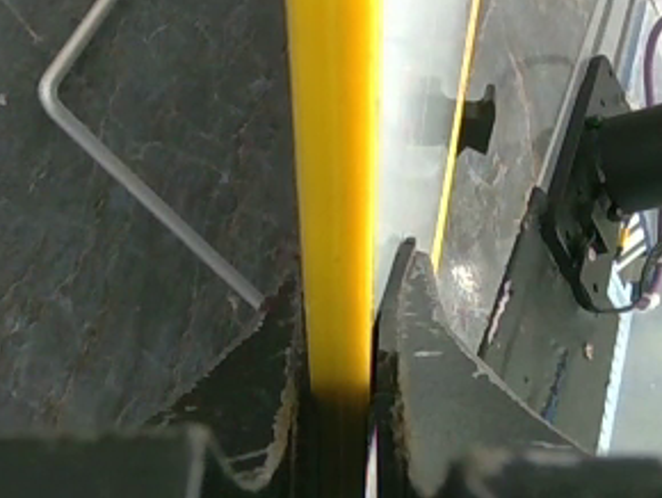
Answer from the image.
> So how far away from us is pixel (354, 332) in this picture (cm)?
Its depth is about 8.7cm.
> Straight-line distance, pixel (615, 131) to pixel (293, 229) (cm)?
Estimated: 29.8cm.
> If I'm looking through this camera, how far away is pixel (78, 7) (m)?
0.257m from the camera.
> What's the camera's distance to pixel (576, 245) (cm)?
50.3cm.
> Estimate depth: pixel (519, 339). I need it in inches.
It's roughly 17.5in from the lens.
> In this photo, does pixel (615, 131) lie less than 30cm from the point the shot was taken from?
Nope.
